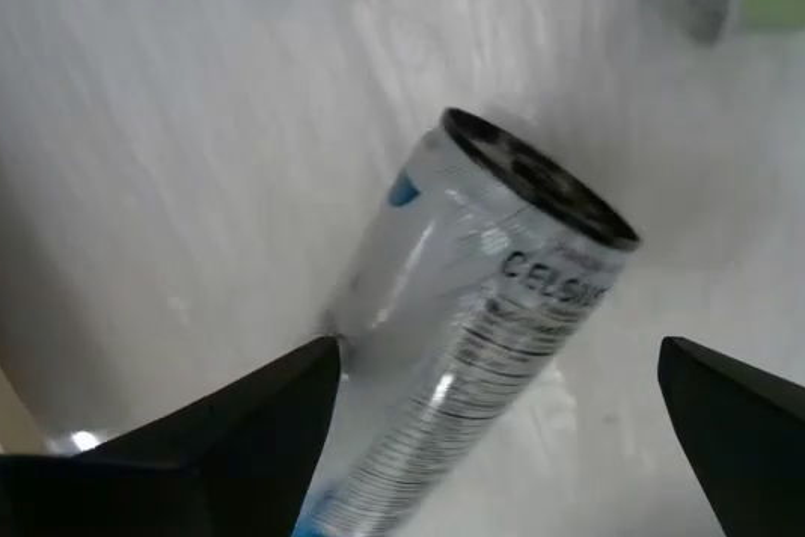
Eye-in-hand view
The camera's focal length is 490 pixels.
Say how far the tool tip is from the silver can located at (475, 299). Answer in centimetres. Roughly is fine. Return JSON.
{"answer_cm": 2}
